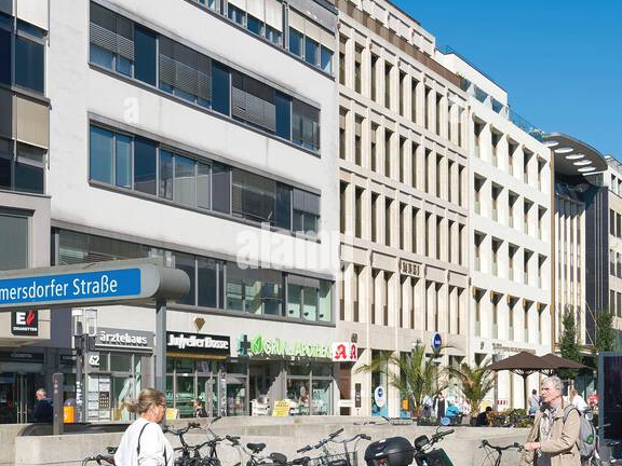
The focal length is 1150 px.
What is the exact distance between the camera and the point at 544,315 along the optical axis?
233 feet

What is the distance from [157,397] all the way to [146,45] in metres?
30.4

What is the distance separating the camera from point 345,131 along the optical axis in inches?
1971

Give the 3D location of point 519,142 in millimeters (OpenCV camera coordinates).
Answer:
(12373, -5306, 68695)

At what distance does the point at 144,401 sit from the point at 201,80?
32726mm

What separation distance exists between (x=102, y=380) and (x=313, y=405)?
13.1 meters

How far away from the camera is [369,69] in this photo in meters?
52.9

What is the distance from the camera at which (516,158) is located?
224 ft

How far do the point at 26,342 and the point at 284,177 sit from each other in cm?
1602

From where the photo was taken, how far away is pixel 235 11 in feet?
140

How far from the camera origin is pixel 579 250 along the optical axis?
78084 millimetres

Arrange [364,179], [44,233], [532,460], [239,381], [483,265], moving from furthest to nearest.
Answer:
[483,265]
[364,179]
[239,381]
[44,233]
[532,460]

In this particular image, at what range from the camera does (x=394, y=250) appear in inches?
2070

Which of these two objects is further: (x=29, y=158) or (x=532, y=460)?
(x=29, y=158)

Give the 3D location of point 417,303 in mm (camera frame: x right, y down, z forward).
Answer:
(5070, 3387, 54754)

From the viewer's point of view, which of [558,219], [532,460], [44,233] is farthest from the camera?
[558,219]

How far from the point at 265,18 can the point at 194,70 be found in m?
6.01

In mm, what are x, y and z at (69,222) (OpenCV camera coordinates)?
(-6969, -288, 33140)

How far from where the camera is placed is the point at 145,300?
15.3 m

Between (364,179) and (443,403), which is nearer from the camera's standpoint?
(443,403)

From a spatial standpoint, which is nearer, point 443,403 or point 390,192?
point 443,403

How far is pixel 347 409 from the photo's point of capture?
4742 cm

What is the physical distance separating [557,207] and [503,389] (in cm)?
1480
